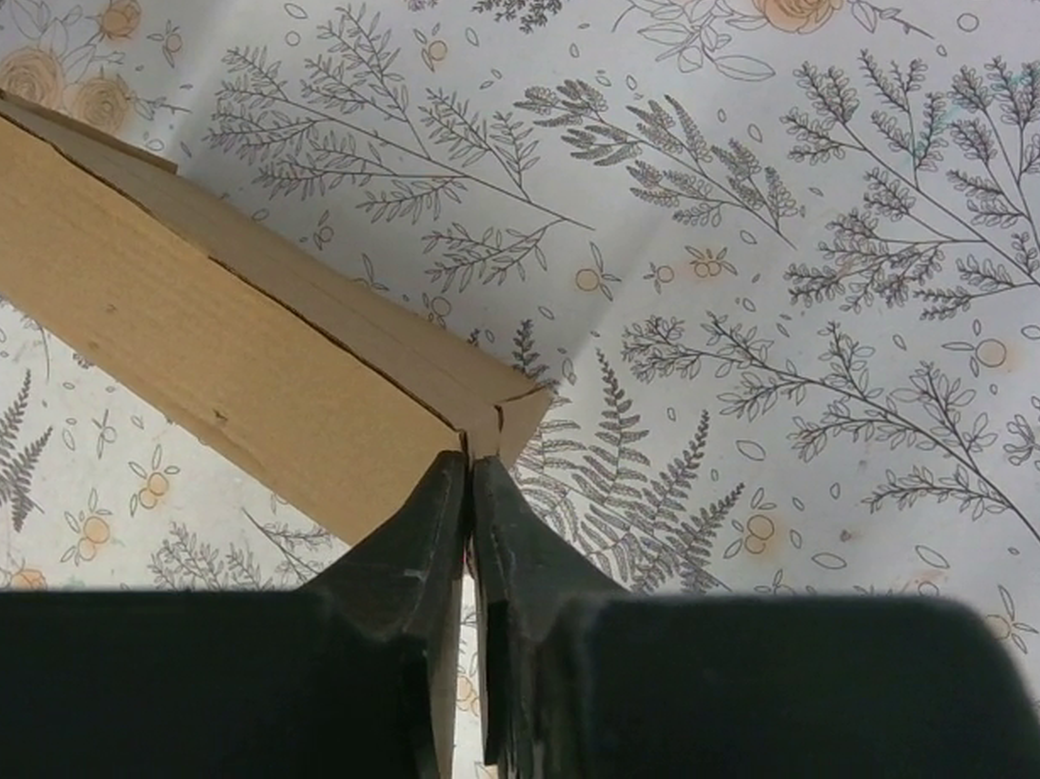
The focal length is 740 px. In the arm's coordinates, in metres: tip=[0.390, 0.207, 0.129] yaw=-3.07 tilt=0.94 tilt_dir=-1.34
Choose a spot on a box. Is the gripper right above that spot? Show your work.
Box: pixel (188, 331)
Going straight down, the gripper lands at: (548, 444)
Offset right in the picture ~ -0.085 m
Offset up in the picture ~ 0.034 m
Picture right, in the arm's axes = (cos(yaw), sin(yaw)) = (cos(-3.07), sin(-3.07)) = (-0.997, -0.072)
Picture up, in the arm's axes = (-sin(yaw), cos(yaw)) = (0.072, -0.997)
Move = offset right * picture right + offset up * picture up = -0.085 * (-0.997, -0.072) + 0.034 * (0.072, -0.997) = (0.087, -0.028) m
Target = tip + move = (0.390, 0.207) + (0.087, -0.028) = (0.477, 0.179) m
Distance to move = sqrt(0.087**2 + (-0.028)**2) = 0.091 m
Lined up (within 0.02 m)? 0.091 >= 0.02, so no
